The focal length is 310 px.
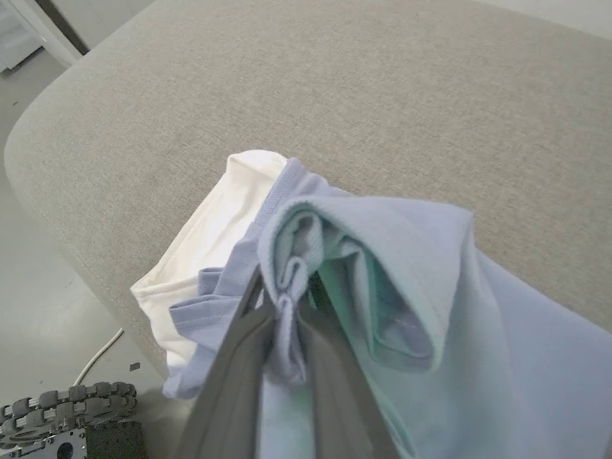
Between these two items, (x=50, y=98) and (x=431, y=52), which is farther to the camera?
(x=50, y=98)

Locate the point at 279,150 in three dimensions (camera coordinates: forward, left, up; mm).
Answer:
(262, 22, 66)

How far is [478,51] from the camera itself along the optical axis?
0.295 meters

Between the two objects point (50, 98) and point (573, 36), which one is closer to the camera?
point (573, 36)

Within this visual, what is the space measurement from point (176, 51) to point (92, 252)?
10.01 inches

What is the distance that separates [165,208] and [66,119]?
8.96 inches

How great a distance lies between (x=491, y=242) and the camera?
206 mm

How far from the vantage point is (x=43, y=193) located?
32.2 centimetres

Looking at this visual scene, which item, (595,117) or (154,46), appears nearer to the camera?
(595,117)

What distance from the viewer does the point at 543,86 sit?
26.6 cm

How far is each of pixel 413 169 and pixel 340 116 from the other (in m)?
0.079

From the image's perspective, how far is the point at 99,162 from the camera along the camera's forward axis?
31.4cm

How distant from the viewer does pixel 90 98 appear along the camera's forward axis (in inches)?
14.48

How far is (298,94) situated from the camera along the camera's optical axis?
0.290m

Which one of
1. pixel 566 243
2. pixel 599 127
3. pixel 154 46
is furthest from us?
pixel 154 46

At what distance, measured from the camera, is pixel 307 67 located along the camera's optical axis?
0.308m

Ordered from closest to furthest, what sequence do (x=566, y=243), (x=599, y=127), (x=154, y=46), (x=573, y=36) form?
(x=566, y=243), (x=599, y=127), (x=573, y=36), (x=154, y=46)

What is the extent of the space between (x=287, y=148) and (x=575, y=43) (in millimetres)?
287

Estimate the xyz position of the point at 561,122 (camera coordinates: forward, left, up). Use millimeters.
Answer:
(245, -194, 81)

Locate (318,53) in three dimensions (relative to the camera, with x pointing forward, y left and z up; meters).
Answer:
(0.318, -0.012, 0.179)

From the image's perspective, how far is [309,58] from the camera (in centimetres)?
31.5

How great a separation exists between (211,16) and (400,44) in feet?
0.814

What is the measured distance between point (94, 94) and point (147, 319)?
30.4cm
